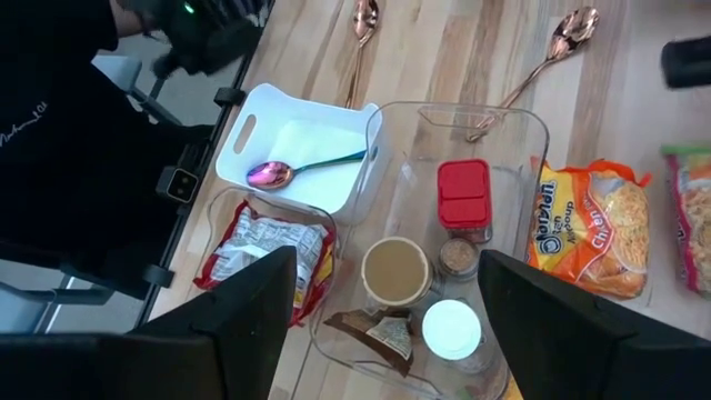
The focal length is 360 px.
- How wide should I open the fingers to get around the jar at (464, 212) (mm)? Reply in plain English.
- Edge to edge, the jar at (464, 212) spans 47 mm.
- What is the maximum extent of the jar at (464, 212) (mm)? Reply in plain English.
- Taking its longest dimension, the jar at (464, 212) measures about 75 mm.
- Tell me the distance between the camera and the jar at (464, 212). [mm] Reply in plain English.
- In camera coordinates, the jar at (464, 212) has a depth of 333 mm.
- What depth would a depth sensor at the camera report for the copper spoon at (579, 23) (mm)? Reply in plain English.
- Along the camera's viewing axis, the copper spoon at (579, 23) is 418 mm out.
